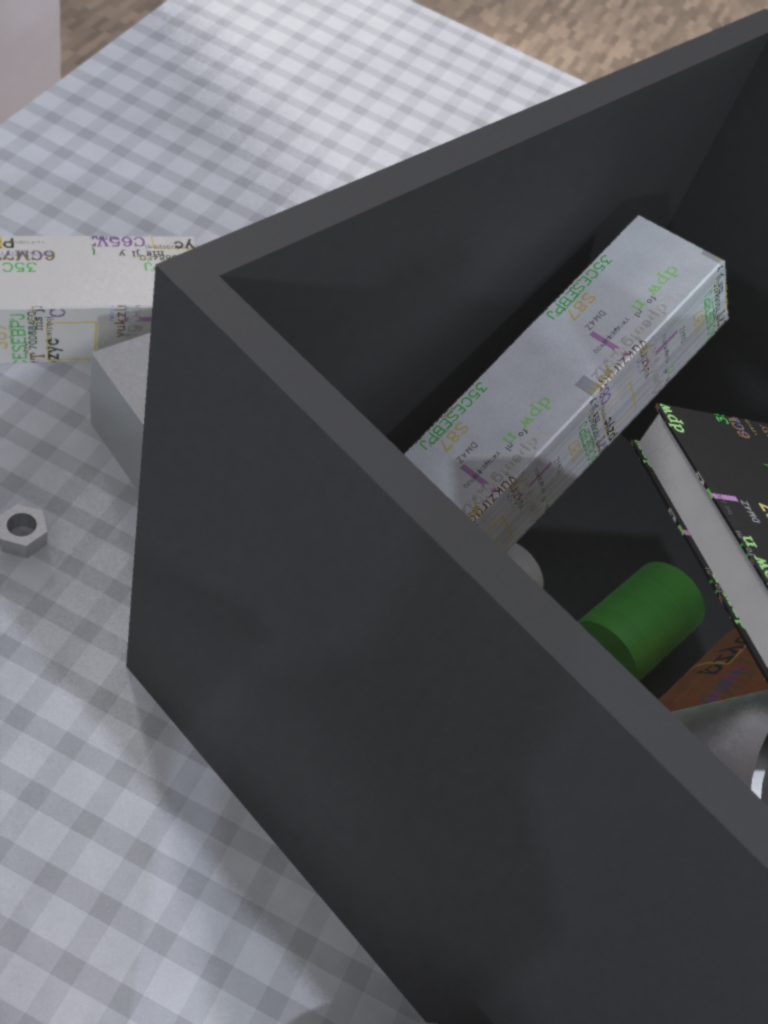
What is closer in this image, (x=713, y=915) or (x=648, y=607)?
(x=713, y=915)

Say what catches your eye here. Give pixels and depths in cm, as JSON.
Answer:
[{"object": "nut", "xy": [24, 542], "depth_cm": 46.6}, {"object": "cylinder", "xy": [646, 617], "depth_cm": 47.9}]

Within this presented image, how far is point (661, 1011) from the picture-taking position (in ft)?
0.91

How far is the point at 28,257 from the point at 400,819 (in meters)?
0.34

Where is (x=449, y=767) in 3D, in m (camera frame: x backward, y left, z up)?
(-0.296, -0.018, -0.069)

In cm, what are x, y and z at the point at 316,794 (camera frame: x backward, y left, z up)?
(-37.2, 2.3, -9.5)

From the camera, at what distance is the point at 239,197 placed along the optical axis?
2.107 ft

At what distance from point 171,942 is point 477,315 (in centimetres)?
25.8

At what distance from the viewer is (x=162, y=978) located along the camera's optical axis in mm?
389

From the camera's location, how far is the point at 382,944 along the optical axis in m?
0.39

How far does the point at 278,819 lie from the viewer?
410mm

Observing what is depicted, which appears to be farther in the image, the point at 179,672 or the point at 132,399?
the point at 132,399

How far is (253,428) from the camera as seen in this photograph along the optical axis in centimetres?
28.5

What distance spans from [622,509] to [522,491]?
0.17 meters

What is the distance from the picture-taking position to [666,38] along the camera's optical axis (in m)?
2.13

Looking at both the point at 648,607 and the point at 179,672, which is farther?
the point at 648,607

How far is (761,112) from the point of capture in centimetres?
45.2

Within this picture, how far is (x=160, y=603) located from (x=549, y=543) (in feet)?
0.71
